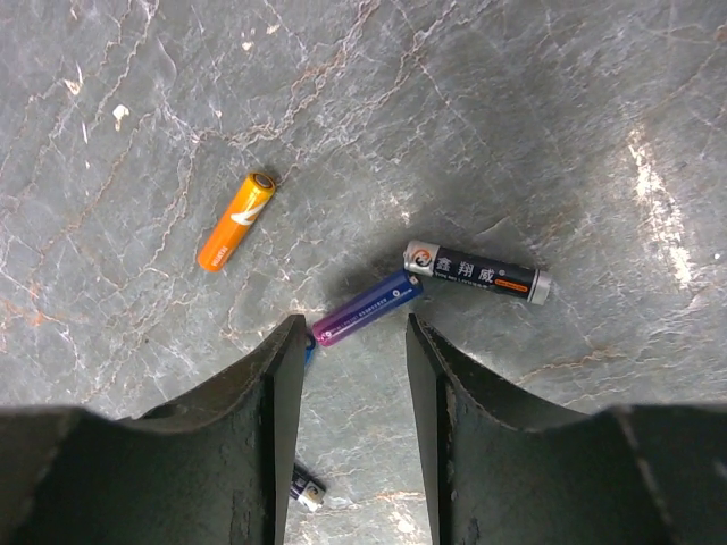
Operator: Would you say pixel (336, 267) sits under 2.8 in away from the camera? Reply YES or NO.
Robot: NO
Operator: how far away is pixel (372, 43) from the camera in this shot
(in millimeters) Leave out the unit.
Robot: 128
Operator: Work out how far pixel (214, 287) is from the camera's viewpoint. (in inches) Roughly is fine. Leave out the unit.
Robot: 7
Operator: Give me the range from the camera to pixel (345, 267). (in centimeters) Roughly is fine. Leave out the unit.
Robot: 16
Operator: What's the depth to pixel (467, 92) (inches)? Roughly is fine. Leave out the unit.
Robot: 5
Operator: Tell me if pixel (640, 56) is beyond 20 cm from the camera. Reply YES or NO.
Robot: NO
